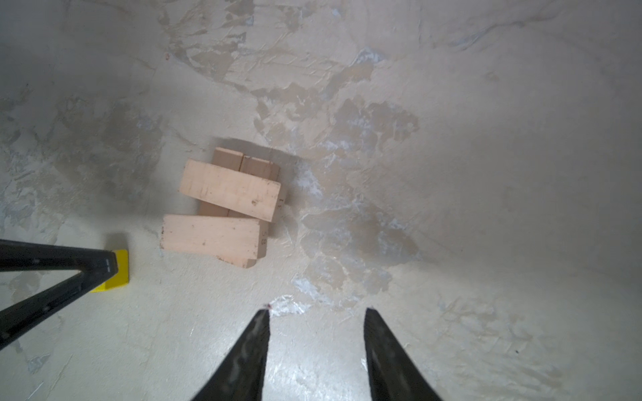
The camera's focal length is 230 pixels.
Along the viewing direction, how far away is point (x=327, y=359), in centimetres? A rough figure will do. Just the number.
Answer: 16
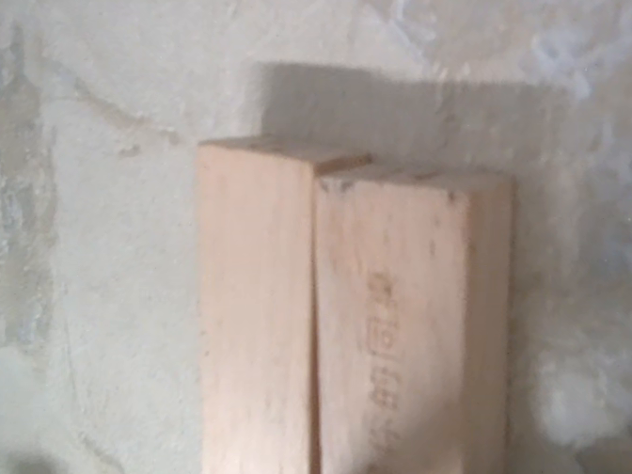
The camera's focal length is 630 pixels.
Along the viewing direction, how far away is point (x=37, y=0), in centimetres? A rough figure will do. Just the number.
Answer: 15
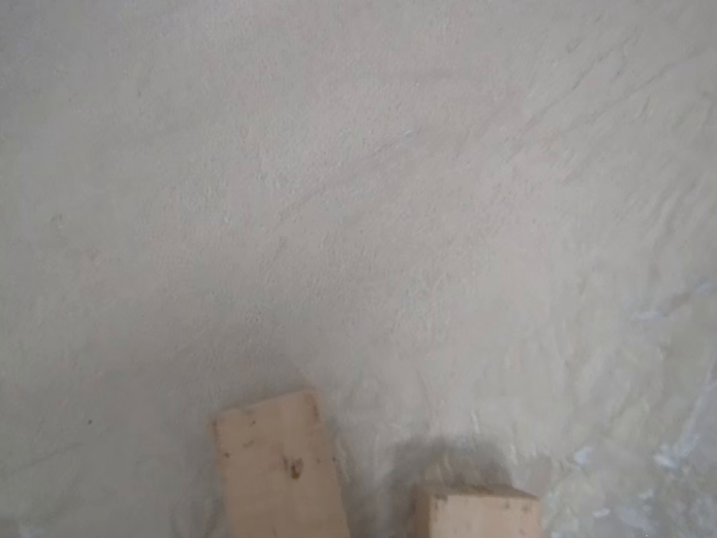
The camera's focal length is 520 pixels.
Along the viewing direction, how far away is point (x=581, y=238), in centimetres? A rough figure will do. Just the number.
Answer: 14
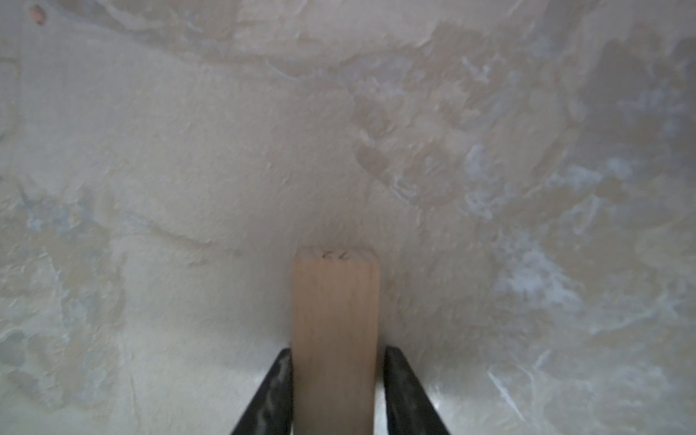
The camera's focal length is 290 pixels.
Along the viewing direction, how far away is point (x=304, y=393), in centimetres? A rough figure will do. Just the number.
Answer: 9
